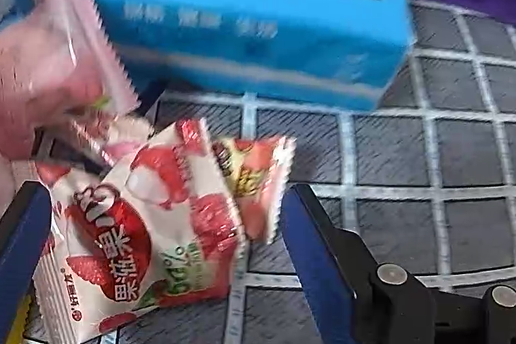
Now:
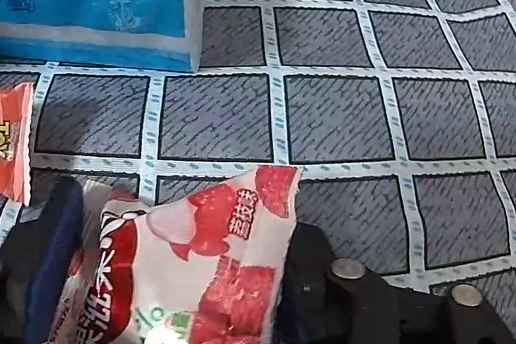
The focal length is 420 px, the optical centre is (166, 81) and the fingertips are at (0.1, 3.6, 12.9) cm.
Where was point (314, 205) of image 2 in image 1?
[456, 218]
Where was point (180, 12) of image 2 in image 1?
[390, 73]
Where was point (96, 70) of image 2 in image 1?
[291, 106]
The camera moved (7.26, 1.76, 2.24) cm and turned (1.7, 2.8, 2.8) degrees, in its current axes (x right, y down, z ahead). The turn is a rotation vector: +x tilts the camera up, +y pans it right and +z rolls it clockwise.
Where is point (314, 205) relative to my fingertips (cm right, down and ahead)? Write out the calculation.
Match in image 1: (456, 218)
Lens distortion: too large to triangulate
Depth ≈ 11.8 cm
Right of the camera ≈ 4.5 cm
Down from the camera ≈ 3.8 cm
From the fingertips = (right, down, depth) − fingertips = (4.5, 3.8, 11.8) − (0.1, 3.6, 12.9) = (4.4, 0.2, -1.1) cm
Between the fingers? maybe
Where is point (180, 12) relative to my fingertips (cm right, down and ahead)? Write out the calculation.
Match in image 1: (390, 73)
Lens distortion: too large to triangulate
Depth ≈ 12.3 cm
Right of the camera = (x − centre x) × depth / focal length = (180 − 166) × 12.3 / 420 = 0.4 cm
Down from the camera = (y − centre y) × depth / focal length = (12 − 81) × 12.3 / 420 = -2.0 cm
From the fingertips = (right, down, depth) − fingertips = (0.4, -2.0, 12.3) − (0.1, 3.6, 12.9) = (0.3, -5.6, -0.6) cm
Between the fingers? no
